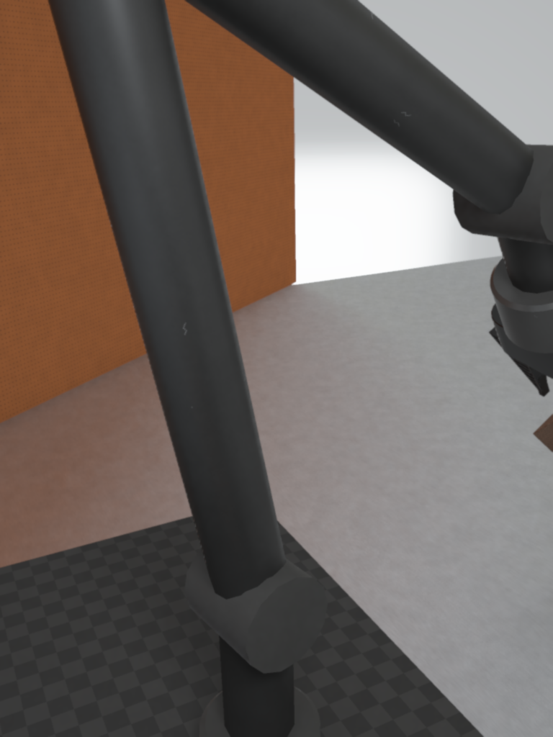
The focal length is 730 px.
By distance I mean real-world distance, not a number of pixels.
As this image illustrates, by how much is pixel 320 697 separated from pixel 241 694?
0.12 m

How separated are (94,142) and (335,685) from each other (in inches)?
16.62

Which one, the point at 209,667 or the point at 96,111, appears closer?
the point at 96,111

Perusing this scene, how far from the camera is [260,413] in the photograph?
2970 millimetres

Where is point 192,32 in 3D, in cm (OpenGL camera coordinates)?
(-43.0, 172.1, -371.9)

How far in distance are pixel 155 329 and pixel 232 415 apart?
0.06m

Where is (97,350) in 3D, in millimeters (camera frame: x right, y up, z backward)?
(-839, 86, -3403)

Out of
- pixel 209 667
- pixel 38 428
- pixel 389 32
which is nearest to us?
pixel 389 32

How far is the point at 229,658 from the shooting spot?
1.412ft

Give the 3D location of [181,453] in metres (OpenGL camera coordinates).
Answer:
(-0.048, -0.044, -0.371)

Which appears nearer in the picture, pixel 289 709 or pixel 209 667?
pixel 289 709

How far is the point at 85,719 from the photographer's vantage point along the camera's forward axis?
514mm

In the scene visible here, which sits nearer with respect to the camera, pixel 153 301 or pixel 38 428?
pixel 153 301

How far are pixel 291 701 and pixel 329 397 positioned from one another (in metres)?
2.67

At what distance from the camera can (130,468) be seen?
2534 mm

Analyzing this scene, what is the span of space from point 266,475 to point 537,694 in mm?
1405

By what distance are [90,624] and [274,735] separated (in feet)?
0.74

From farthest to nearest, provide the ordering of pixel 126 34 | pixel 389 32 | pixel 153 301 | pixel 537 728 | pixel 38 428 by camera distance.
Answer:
1. pixel 38 428
2. pixel 537 728
3. pixel 389 32
4. pixel 153 301
5. pixel 126 34

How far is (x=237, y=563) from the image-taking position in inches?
15.53

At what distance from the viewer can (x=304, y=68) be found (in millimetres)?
342

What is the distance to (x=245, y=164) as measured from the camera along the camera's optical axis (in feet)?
14.31

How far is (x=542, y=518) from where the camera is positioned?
2.17 metres

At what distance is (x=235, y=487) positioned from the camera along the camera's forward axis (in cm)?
37.4
